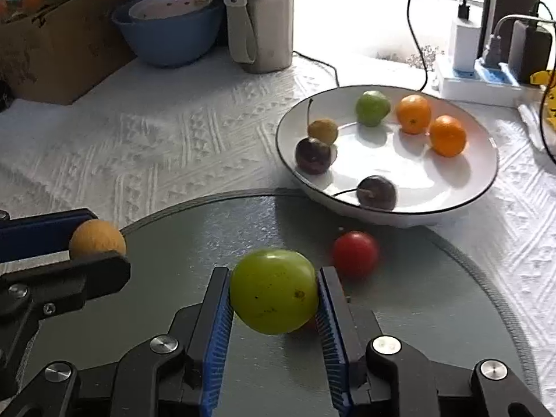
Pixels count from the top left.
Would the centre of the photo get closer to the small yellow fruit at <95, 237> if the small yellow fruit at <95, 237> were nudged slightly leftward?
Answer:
no
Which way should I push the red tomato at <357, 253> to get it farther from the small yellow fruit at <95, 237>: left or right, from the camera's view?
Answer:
right
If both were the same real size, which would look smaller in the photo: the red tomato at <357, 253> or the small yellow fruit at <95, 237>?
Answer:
the red tomato
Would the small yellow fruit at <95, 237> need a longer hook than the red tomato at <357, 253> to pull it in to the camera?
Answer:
no
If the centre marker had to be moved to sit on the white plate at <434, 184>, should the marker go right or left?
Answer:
right
